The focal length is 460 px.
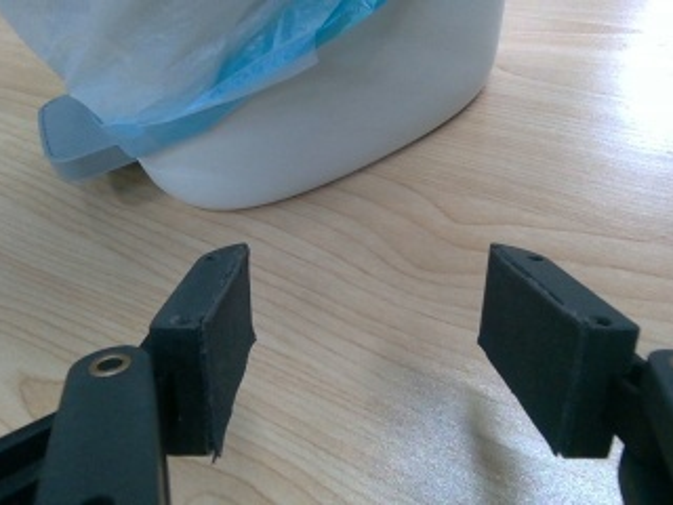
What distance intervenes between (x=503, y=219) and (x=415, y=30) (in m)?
0.073

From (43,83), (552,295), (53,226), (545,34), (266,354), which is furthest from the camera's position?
(43,83)

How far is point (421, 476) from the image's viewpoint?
0.370 feet

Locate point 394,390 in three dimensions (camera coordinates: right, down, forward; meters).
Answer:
(0.016, 0.039, 0.128)

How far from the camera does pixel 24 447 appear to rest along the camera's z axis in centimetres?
6.1

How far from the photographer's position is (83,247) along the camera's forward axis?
18.8 centimetres

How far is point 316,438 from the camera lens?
123 mm

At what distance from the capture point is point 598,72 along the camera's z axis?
212 mm

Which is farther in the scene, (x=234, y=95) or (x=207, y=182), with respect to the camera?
(x=207, y=182)

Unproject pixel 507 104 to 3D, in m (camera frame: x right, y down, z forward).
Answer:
(0.077, -0.067, 0.207)

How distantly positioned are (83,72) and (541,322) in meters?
0.140

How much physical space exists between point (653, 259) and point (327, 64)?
11.9 cm

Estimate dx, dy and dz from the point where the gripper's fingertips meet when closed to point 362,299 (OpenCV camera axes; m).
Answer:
(0.002, 0.009, 0.038)

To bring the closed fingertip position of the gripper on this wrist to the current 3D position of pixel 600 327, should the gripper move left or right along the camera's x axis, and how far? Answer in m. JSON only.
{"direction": "right", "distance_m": 0.032}

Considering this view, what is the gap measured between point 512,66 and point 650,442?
0.207m

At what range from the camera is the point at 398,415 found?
124 mm

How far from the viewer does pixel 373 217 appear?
0.570 ft

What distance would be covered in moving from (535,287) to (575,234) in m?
0.087

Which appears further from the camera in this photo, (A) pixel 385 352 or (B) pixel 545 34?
(B) pixel 545 34

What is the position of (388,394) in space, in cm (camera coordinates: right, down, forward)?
(1.4, 4.0, 12.8)

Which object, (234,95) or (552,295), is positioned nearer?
(552,295)

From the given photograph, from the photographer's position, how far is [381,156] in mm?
191

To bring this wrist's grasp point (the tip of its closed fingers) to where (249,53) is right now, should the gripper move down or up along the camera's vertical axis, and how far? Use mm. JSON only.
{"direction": "up", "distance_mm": 63}

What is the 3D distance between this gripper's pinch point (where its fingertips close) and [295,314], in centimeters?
4.5

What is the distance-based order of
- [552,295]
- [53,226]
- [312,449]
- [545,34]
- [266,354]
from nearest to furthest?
1. [552,295]
2. [312,449]
3. [266,354]
4. [53,226]
5. [545,34]

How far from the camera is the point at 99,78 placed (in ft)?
0.439

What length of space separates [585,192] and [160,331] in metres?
0.156
